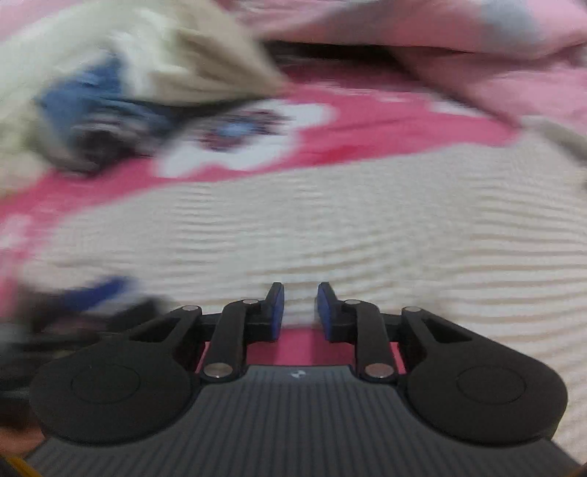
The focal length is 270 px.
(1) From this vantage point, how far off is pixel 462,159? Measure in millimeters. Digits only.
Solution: 255
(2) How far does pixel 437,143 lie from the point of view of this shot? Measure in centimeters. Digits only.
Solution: 30.3
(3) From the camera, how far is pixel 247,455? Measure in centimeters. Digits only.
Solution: 3.3
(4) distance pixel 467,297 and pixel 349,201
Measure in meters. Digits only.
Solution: 0.127
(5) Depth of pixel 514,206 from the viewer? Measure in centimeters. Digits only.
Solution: 20.2
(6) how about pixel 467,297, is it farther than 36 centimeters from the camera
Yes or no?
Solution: No.
